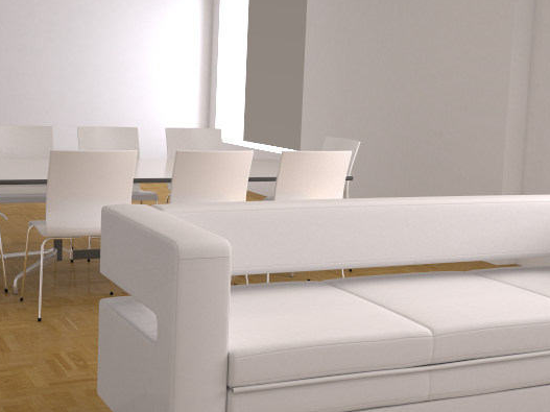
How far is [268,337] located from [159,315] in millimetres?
365

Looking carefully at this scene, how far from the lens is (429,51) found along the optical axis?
7.79 metres

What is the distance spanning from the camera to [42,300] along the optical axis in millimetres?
5382

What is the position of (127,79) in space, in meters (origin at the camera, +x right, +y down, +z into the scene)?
(-1.85, -1.58, 11.52)

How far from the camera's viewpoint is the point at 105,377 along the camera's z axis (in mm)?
3390

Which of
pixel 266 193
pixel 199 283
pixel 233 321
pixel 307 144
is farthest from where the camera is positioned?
pixel 266 193

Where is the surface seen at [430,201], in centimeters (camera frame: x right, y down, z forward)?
(66, -2, 392)

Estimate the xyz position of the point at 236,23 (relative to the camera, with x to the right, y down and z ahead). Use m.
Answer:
(-0.50, -2.35, 11.83)

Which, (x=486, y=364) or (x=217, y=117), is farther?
(x=217, y=117)

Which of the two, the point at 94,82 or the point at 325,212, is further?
the point at 94,82

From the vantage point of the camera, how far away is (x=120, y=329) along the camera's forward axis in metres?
3.22

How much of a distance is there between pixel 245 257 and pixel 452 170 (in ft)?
14.3

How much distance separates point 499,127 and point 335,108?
8.02 ft

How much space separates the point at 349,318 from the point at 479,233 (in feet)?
3.40

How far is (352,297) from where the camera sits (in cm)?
355

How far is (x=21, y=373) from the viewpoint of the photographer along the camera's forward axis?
409 cm

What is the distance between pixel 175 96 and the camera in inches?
466

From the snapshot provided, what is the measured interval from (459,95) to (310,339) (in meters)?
4.86

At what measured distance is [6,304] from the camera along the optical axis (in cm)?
528

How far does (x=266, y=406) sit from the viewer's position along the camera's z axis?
292 cm

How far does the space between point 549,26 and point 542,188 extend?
1.19 meters

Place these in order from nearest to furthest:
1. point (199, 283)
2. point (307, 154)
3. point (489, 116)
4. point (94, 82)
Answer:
point (199, 283)
point (307, 154)
point (489, 116)
point (94, 82)
